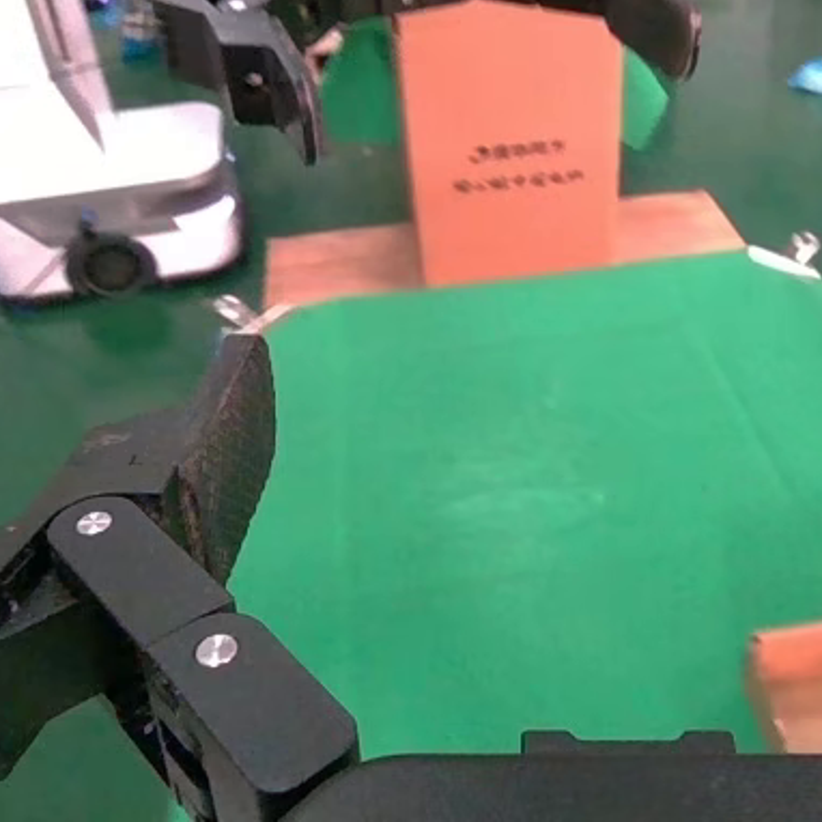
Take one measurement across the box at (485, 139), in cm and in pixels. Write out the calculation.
Physical span: about 37.5 cm
Opposite edges: (407, 147), (620, 126)
Span in pixels = sqrt((620 - 407)^2 + (147 - 126)^2) = 214 px
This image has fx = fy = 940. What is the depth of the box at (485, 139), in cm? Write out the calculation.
Depth = focal length * physical span / span in pixels = 940 * 37.5 / 214 = 164.7 cm
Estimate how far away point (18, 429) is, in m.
1.771
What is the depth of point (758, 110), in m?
2.839
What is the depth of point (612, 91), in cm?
162.3
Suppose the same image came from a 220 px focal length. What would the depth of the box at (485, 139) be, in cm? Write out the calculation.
Depth = focal length * physical span / span in pixels = 220 * 37.5 / 214 = 38.6 cm
